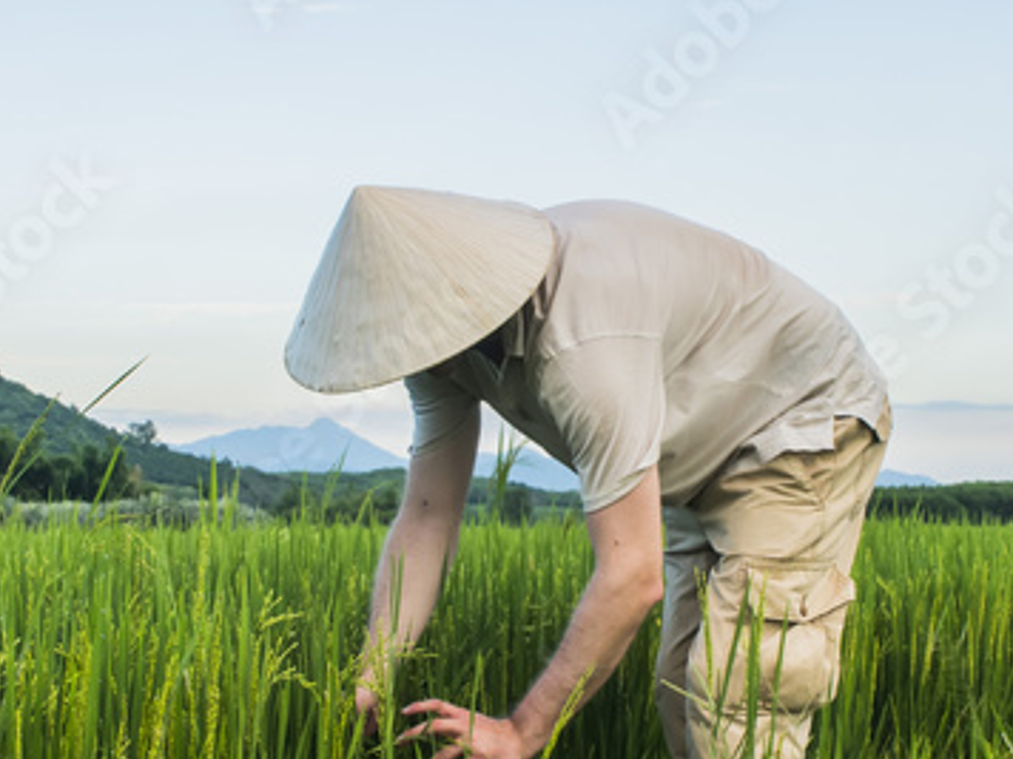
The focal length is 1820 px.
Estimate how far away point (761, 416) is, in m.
2.824
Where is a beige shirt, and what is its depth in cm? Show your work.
Location: (661, 356)
Edge pixels: (405, 385), (872, 362)
Apparent size = sqrt((872 - 405)^2 + (385 - 362)^2) = 468 px
True size: about 68.8 cm
Distance from the camera = focal length * true size / apparent size = 1820 * 68.8 / 468 = 267.6 cm
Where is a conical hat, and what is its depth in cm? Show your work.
Location: (414, 285)
Edge pixels: (285, 356), (542, 214)
Apparent size = sqrt((542 - 285)^2 + (356 - 214)^2) = 294 px
True size: about 38.9 cm
Distance from the camera = focal length * true size / apparent size = 1820 * 38.9 / 294 = 240.8 cm
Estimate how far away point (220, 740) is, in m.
2.128
